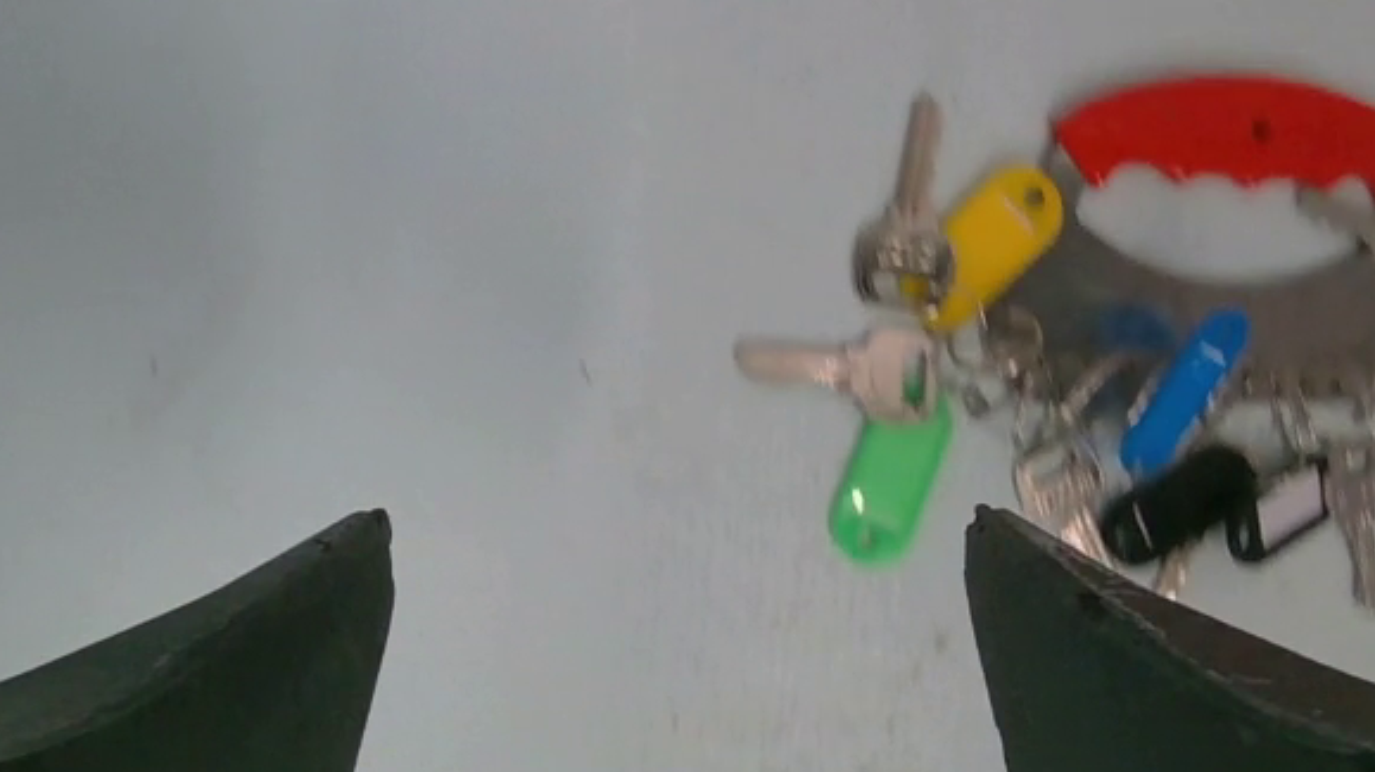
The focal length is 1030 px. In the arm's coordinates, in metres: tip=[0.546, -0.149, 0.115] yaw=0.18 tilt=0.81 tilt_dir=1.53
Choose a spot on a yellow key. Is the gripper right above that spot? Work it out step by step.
Yellow key: at (1005, 222)
Going straight down, the gripper lands at: (589, 453)
Offset right in the picture: about 0.105 m
Offset up in the picture: about 0.056 m
Picture right, in the arm's axes = (cos(yaw), sin(yaw)) = (cos(0.18), sin(0.18)) = (0.984, 0.179)
Picture up, in the arm's axes = (-sin(yaw), cos(yaw)) = (-0.179, 0.984)
Move = offset right * picture right + offset up * picture up = 0.105 * (0.984, 0.179) + 0.056 * (-0.179, 0.984) = (0.093, 0.074) m
New position = tip + move = (0.546, -0.149) + (0.093, 0.074) = (0.639, -0.075) m
Length of the move = sqrt(0.093^2 + 0.074^2) = 0.119 m
Lined up (within 0.02 m)? 0.119 >= 0.02, so no
